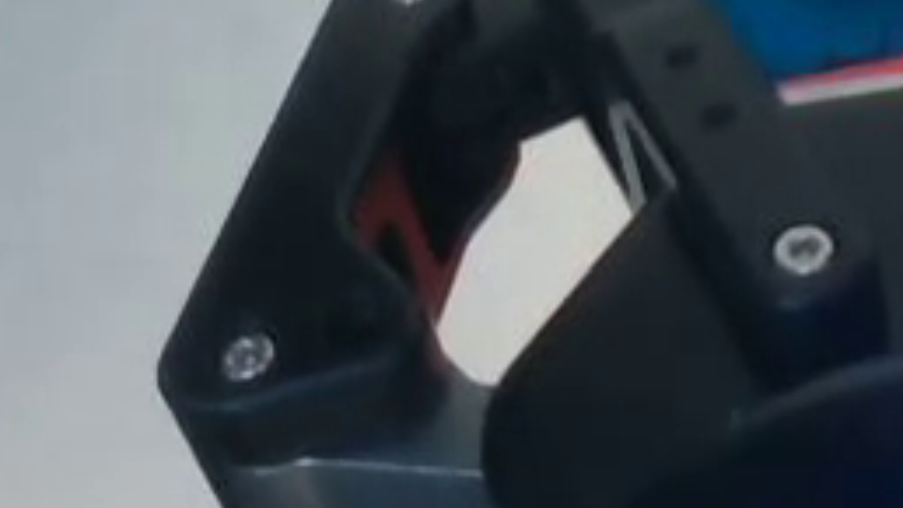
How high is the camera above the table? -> 35.3cm
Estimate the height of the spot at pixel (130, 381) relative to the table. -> 0.0cm
